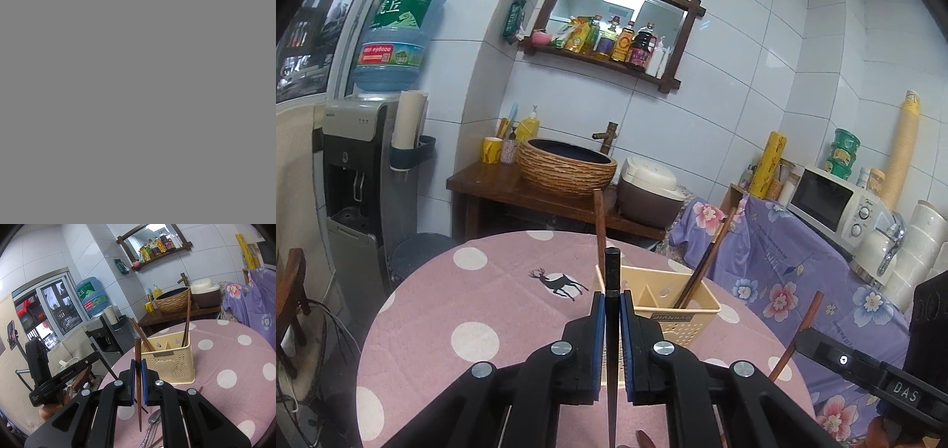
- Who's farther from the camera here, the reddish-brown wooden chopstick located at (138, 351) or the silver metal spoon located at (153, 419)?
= silver metal spoon
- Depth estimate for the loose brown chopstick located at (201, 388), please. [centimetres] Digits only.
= 24.2
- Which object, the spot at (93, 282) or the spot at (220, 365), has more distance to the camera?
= spot at (93, 282)
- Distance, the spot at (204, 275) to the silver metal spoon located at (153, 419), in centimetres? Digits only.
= 125.7
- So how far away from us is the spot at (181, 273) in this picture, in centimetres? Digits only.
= 89.5
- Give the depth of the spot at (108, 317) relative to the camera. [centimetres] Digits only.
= 95.3
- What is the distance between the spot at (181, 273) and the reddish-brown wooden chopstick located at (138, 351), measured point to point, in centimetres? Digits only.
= 110.2
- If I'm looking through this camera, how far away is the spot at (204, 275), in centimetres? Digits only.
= 83.5
